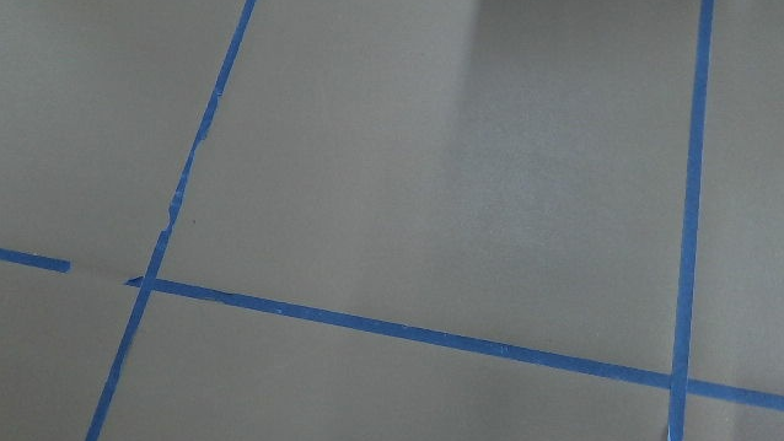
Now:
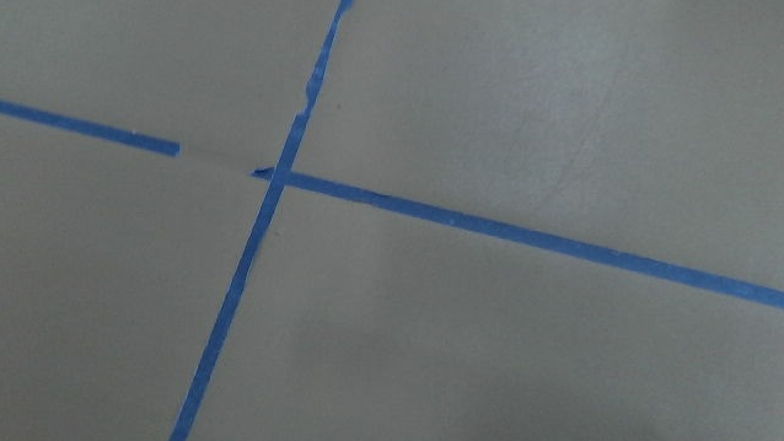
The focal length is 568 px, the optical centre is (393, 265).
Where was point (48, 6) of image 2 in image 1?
out of view
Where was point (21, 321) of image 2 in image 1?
out of view
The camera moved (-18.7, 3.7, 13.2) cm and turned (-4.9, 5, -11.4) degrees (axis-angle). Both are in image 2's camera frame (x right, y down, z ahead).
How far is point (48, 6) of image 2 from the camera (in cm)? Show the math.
Same point in image 1: out of view, so can't triangulate
Estimated depth ≈ 33.4 cm
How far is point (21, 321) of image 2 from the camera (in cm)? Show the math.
Same point in image 1: out of view, so can't triangulate
Estimated depth ≈ 29.3 cm
